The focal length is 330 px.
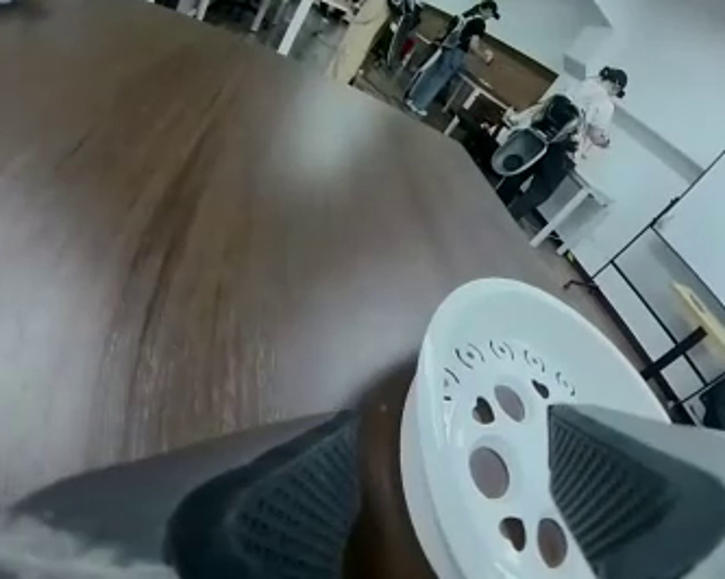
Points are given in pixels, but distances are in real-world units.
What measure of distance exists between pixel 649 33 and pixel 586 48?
65.4 cm

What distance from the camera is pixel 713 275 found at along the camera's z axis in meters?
1.417

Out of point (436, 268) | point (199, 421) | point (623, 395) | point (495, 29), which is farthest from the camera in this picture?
point (495, 29)

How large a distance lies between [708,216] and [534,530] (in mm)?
2702

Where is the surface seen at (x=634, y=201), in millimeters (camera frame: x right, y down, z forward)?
(2258, -714, 2070)

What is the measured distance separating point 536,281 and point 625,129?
10.256 feet

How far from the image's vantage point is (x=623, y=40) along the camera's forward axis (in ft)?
6.412

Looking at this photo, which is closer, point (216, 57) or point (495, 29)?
point (216, 57)

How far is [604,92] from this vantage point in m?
1.723

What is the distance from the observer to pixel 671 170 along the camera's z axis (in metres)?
1.761

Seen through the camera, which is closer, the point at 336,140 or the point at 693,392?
the point at 336,140

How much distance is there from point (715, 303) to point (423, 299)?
2680mm

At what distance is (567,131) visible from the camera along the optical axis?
185.2 centimetres

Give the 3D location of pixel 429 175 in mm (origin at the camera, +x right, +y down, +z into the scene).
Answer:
(77, -137, 370)

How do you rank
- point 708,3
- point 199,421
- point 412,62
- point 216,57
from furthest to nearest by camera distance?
point 412,62, point 708,3, point 216,57, point 199,421

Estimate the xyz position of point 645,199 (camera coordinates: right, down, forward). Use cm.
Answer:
(230.3, -71.6, 198.1)

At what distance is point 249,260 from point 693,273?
8.838 feet

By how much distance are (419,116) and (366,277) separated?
12.887ft

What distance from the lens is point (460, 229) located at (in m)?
0.310

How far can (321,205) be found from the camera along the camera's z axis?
0.759 ft

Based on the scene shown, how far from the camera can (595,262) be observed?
7.904 feet

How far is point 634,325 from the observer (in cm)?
204.7

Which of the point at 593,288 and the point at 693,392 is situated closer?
the point at 693,392
